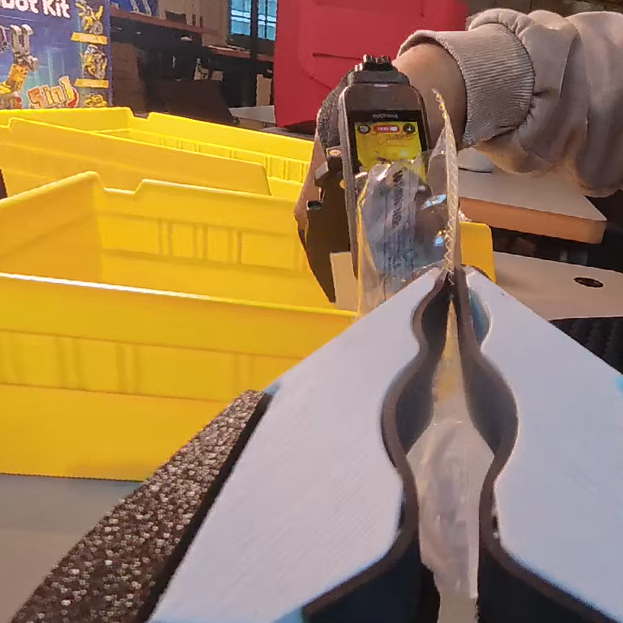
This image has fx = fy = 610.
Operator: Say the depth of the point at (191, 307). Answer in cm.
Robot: About 25.6 centimetres.
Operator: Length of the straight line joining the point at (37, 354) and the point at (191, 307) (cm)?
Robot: About 6.2 centimetres.
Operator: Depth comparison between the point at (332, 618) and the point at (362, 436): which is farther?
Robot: The point at (362, 436).
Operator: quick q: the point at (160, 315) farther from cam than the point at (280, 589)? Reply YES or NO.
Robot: YES.
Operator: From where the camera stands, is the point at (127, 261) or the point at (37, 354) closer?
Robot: The point at (37, 354).
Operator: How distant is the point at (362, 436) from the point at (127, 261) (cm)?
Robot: About 41.3 centimetres.
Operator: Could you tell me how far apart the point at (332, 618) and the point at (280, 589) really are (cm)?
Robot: About 0.7 centimetres.
